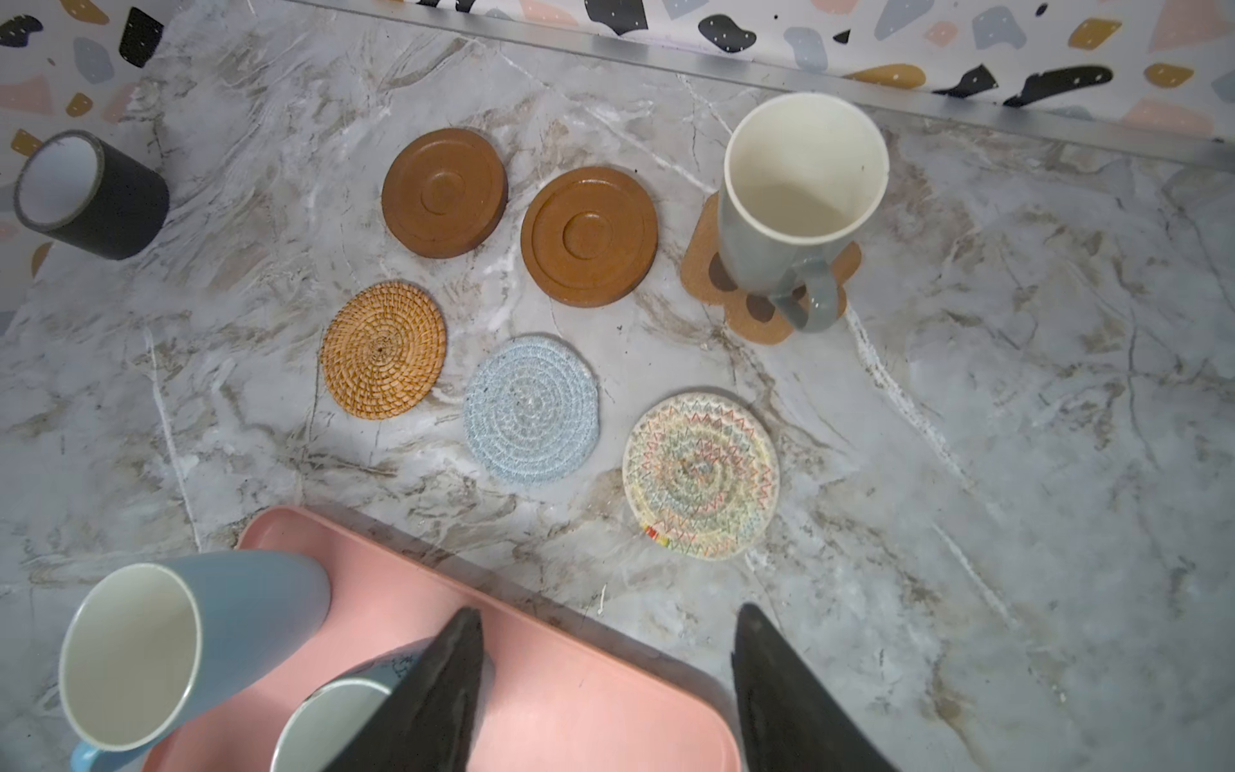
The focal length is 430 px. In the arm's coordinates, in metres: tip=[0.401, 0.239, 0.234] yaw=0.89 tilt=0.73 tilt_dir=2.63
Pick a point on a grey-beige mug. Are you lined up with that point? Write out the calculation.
Grey-beige mug: at (782, 146)
Going straight down, the gripper lands at: (652, 541)
Gap right in the picture ≈ 0.089 m
Gap up in the picture ≈ 0.213 m
Picture right, in the arm's axes = (cos(yaw), sin(yaw)) = (cos(0.89), sin(0.89)) = (0.629, 0.777)
Picture up, in the arm's axes = (-sin(yaw), cos(yaw)) = (-0.777, 0.629)
Move = gap right × picture right + gap up × picture up = 0.089 × (0.629, 0.777) + 0.213 × (-0.777, 0.629) = (-0.110, 0.203) m
New position = tip + move = (0.401, 0.239) + (-0.110, 0.203) = (0.291, 0.442) m
Length of the move = √((-0.110)² + 0.203²) = 0.231 m
Lined up (within 0.02 m)? 0.231 ≥ 0.02, so no
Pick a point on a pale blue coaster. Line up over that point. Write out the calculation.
Pale blue coaster: at (529, 397)
Going straight down, the gripper lands at: (652, 541)
Gap right in the picture ≈ -0.088 m
Gap up in the picture ≈ 0.096 m
Picture right, in the arm's axes = (cos(yaw), sin(yaw)) = (cos(0.89), sin(0.89)) = (0.629, 0.777)
Picture up, in the arm's axes = (-sin(yaw), cos(yaw)) = (-0.777, 0.629)
Move = gap right × picture right + gap up × picture up = -0.088 × (0.629, 0.777) + 0.096 × (-0.777, 0.629) = (-0.130, -0.008) m
New position = tip + move = (0.401, 0.239) + (-0.130, -0.008) = (0.271, 0.231) m
Length of the move = √((-0.130)² + (-0.008)²) = 0.130 m
Already lined up (within 0.02 m)? 0.130 ≥ 0.02, so no
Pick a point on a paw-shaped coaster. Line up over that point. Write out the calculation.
Paw-shaped coaster: at (752, 317)
Going straight down, the gripper lands at: (652, 541)
Gap right in the picture ≈ 0.078 m
Gap up in the picture ≈ 0.145 m
Picture right, in the arm's axes = (cos(yaw), sin(yaw)) = (cos(0.89), sin(0.89)) = (0.629, 0.777)
Picture up, in the arm's axes = (-sin(yaw), cos(yaw)) = (-0.777, 0.629)
Move = gap right × picture right + gap up × picture up = 0.078 × (0.629, 0.777) + 0.145 × (-0.777, 0.629) = (-0.064, 0.152) m
New position = tip + move = (0.401, 0.239) + (-0.064, 0.152) = (0.337, 0.391) m
Length of the move = √((-0.064)² + 0.152²) = 0.165 m
Already lined up (within 0.02 m)? 0.165 ≥ 0.02, so no
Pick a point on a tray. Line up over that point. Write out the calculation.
Tray: at (576, 711)
Going straight down, the gripper lands at: (652, 541)
Gap right in the picture ≈ -0.053 m
Gap up in the picture ≈ -0.100 m
Picture right, in the arm's axes = (cos(yaw), sin(yaw)) = (cos(0.89), sin(0.89)) = (0.629, 0.777)
Picture up, in the arm's axes = (-sin(yaw), cos(yaw)) = (-0.777, 0.629)
Move = gap right × picture right + gap up × picture up = -0.053 × (0.629, 0.777) + (-0.100) × (-0.777, 0.629) = (0.044, -0.104) m
New position = tip + move = (0.401, 0.239) + (0.044, -0.104) = (0.445, 0.135) m
Length of the move = √(0.044² + (-0.104)²) = 0.113 m
Already lined up (within 0.02 m)? 0.113 ≥ 0.02, so no
